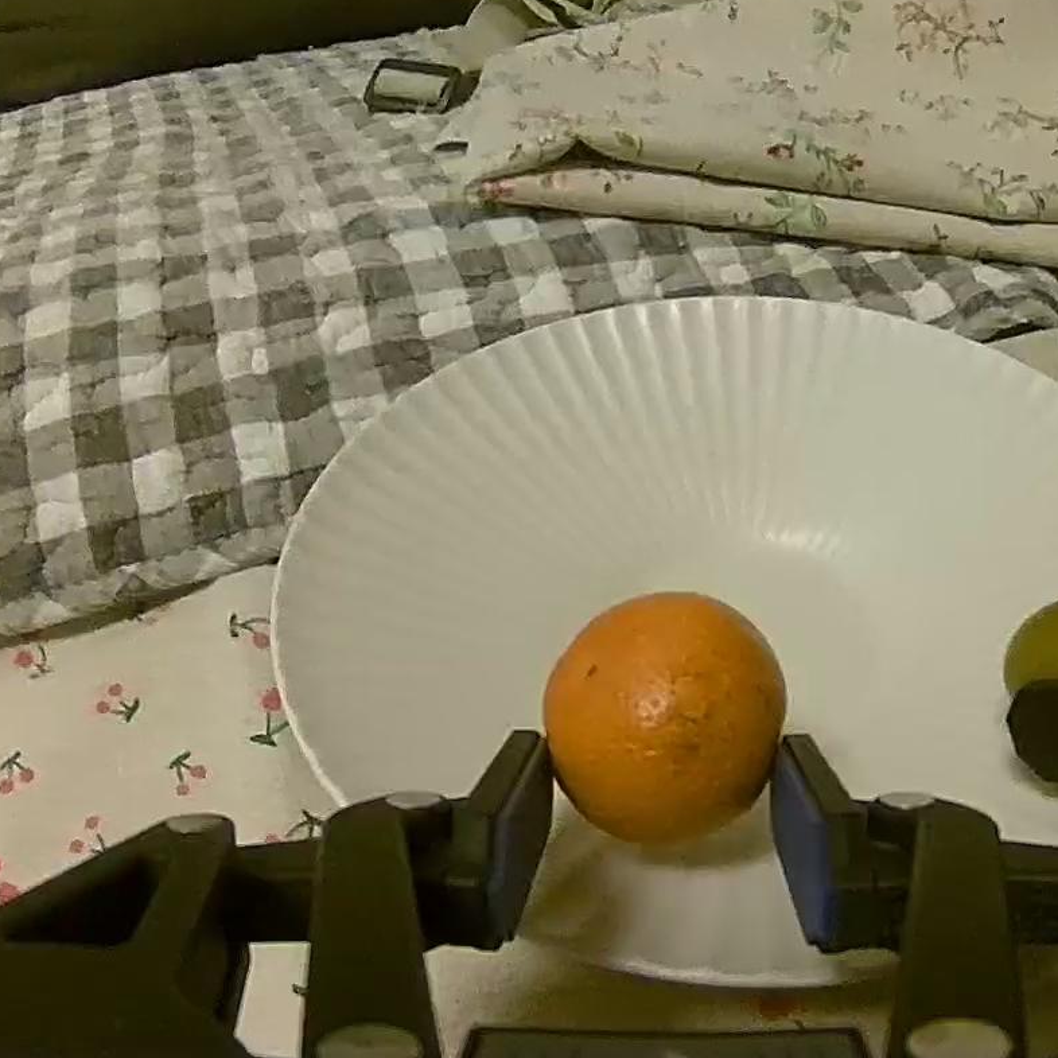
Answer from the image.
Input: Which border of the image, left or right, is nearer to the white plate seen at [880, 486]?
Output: right
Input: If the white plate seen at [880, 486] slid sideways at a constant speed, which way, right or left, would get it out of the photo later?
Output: left
